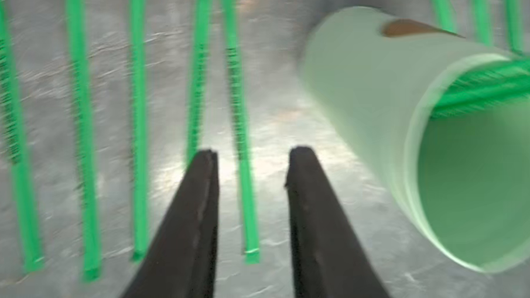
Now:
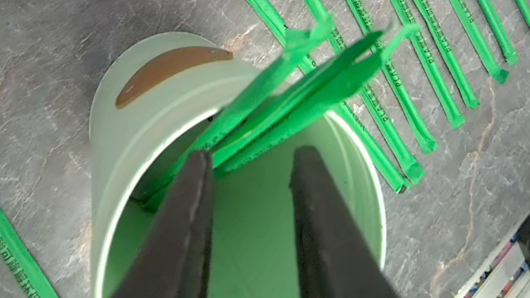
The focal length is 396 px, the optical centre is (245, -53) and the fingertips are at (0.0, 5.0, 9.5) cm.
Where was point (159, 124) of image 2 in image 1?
[444, 55]
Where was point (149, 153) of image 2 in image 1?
[438, 71]
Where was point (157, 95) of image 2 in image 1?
[425, 39]
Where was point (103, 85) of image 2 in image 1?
[332, 23]
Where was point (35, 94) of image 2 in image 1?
[285, 7]
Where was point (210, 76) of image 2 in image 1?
[464, 43]
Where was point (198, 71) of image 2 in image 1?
[457, 37]
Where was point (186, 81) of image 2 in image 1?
[445, 39]
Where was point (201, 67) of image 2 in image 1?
[456, 36]
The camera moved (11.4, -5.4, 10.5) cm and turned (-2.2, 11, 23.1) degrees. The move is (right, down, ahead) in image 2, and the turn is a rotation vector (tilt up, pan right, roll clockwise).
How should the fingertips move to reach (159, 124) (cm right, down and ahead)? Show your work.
Same point in image 1: (444, 55)
Lens distortion: small
With the camera's turn undone = (444, 55) rotated by (2.2, -11, -23.1) degrees = (378, -33)
Shift in x = 378 - 159 = 219 px
Pixels from centre = 378 - 245 = 133 px
Depth = (focal length * move right - pixels from centre * move ahead) / shift = (396 * 11.4 - 133 * 10.5) / 219 = (4514.4 - 1396.5) / 219 = 3117.9 / 219 = 14.2 cm
Right of the camera ~ -3.1 cm
Down from the camera ~ 6.0 cm
From the fingertips = (right, down, depth) - fingertips = (-3.1, 6.0, 14.2) - (0.0, 5.0, 9.5) = (-3.1, 1.0, 4.7) cm
Between the fingers? no
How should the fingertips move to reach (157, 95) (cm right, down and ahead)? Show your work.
Same point in image 1: (425, 39)
Lens distortion: small
With the camera's turn undone = (425, 39) rotated by (2.2, -11, -23.1) degrees = (357, -40)
Shift in x = 357 - 157 = 200 px
Pixels from centre = 357 - 245 = 112 px
Depth = (focal length * move right - pixels from centre * move ahead) / shift = (396 * 11.4 - 112 * 10.5) / 200 = (4514.4 - 1176) / 200 = 3338.4 / 200 = 16.7 cm
Right of the camera ~ -3.7 cm
Down from the camera ~ 5.8 cm
From the fingertips = (right, down, depth) - fingertips = (-3.7, 5.8, 16.7) - (0.0, 5.0, 9.5) = (-3.7, 0.8, 7.2) cm
Between the fingers? no
